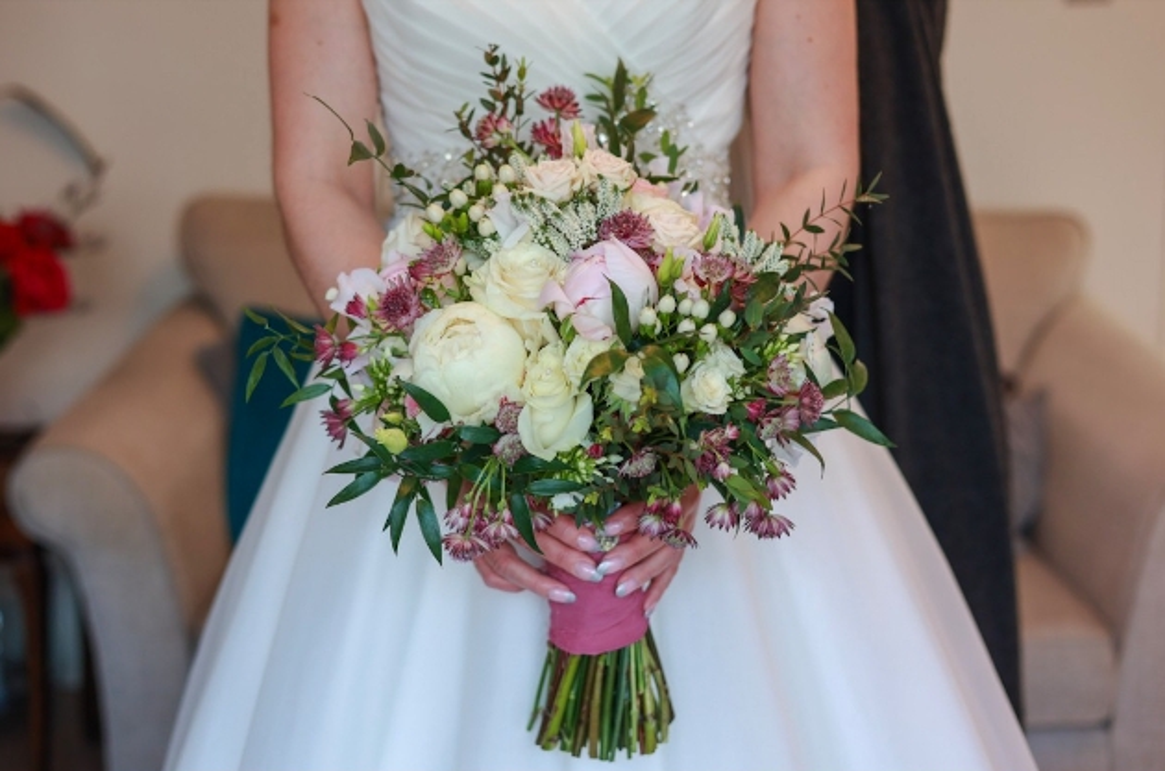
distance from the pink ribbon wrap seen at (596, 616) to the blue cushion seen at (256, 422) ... 1.02 meters
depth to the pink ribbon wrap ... 1.25 meters
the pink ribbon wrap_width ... 0.06 meters
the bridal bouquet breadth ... 0.34 meters
